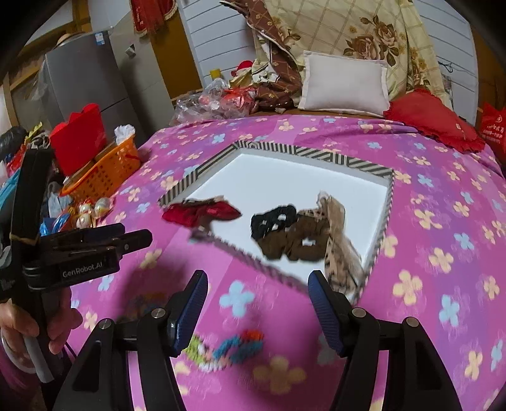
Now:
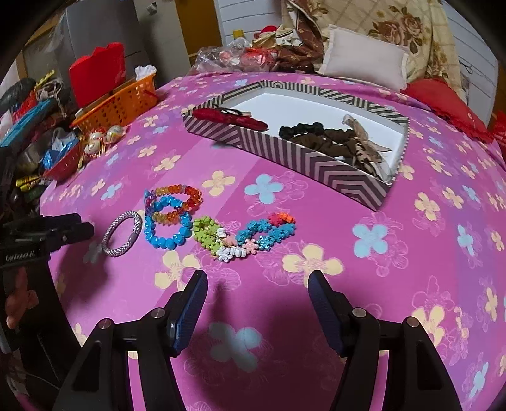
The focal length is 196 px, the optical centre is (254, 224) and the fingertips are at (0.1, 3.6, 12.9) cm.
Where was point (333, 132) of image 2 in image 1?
[305, 223]
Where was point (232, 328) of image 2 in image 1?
out of view
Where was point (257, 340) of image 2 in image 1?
out of view
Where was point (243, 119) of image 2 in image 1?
[214, 209]
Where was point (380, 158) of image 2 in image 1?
[347, 269]
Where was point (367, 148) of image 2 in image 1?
[338, 249]
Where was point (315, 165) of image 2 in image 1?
[282, 278]
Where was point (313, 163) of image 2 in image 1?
[281, 277]
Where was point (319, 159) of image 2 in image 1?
[284, 276]
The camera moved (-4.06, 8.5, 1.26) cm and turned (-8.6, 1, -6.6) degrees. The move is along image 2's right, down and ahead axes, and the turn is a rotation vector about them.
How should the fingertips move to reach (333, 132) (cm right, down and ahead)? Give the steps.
Same point in image 1: (305, 223)
Lens distortion: too large to triangulate
Depth by eye ≈ 20.5 cm
Right of the camera ≈ 9.6 cm
Down from the camera ≈ -11.2 cm
From the fingertips = (right, down, depth) − fingertips = (9.6, -11.2, 20.5) − (0.1, 3.6, 12.9) = (9.5, -14.8, 7.6) cm
Between the fingers? no
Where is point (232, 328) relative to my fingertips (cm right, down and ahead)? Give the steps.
Same point in image 1: out of view, so can't triangulate
Depth by eye ≈ 12.4 cm
Right of the camera ≈ -1.6 cm
Down from the camera ≈ 7.3 cm
From the fingertips = (right, down, depth) − fingertips = (-1.6, 7.3, 12.4) − (0.1, 3.6, 12.9) = (-1.7, 3.7, -0.5) cm
Between the fingers? no
